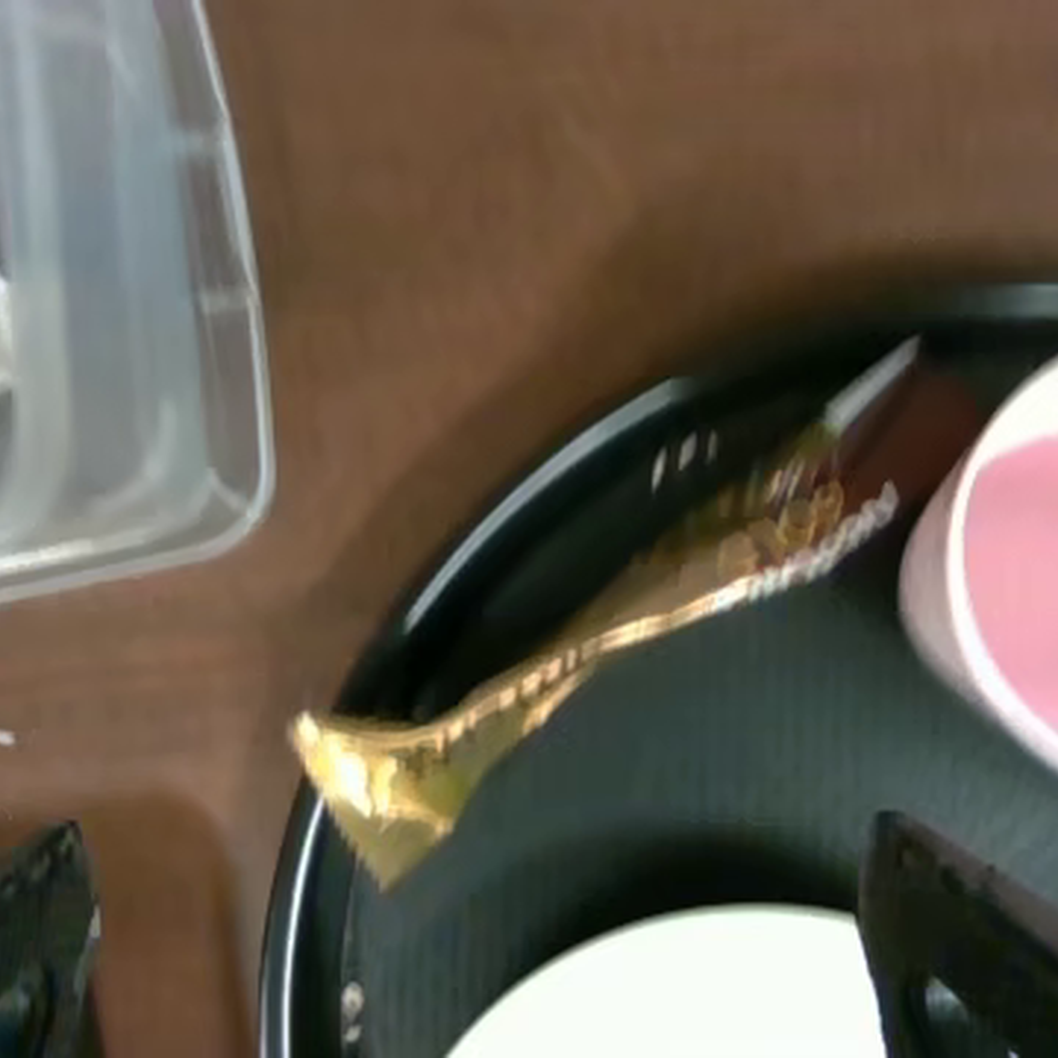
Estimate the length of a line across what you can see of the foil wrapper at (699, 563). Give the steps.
Actual size: about 17.1 cm
Edges: (330, 810), (959, 391)
Apparent size = sqrt((959 - 330)^2 + (810 - 391)^2) = 756 px
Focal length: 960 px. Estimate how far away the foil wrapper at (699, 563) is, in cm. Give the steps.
Depth = focal length * actual size / apparent size = 960 * 17.1 / 756 = 21.7 cm
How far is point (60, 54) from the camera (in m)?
0.276
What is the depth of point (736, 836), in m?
0.240
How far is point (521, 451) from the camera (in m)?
0.257
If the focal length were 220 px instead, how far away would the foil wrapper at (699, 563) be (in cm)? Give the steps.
Depth = focal length * actual size / apparent size = 220 * 17.1 / 756 = 5.0 cm
